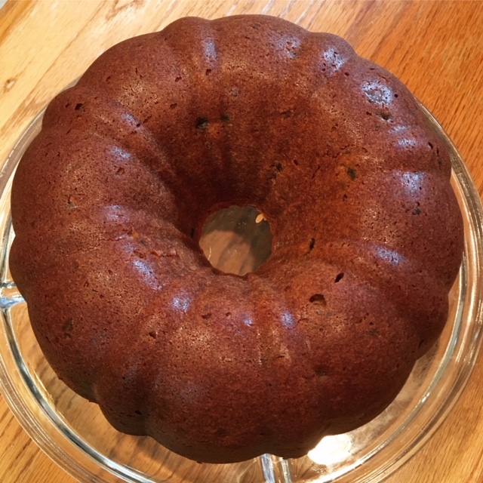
**depth from camera for the bundt cake at pixel (198, 167)**
48.2 cm

**Compute the depth difference, pixel (44, 76) minus pixel (264, 313).**
15.6 cm

**In three-dimensional space, how far apart are the bundt cake at pixel (198, 167) and pixel (44, 76)?**
17.7 cm

**Determine whether pixel (395, 56) is located at a distance greater than 41 cm from the camera. Return a boolean.**
True

**depth of pixel (199, 167)**
48.3 cm

